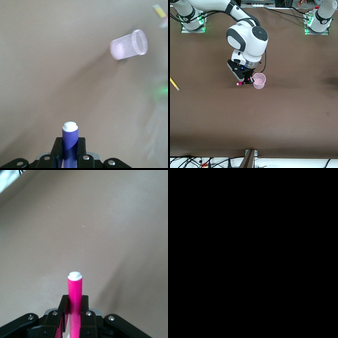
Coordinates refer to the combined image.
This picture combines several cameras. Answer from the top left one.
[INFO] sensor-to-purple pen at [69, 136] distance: 14.6 cm
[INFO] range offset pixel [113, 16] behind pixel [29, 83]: 28.6 cm
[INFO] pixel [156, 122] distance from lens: 79.2 cm
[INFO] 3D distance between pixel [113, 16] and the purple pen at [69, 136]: 60.1 cm
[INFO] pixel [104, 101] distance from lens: 52.2 cm
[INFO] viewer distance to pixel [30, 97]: 34.1 cm
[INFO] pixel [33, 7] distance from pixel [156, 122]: 76.3 cm
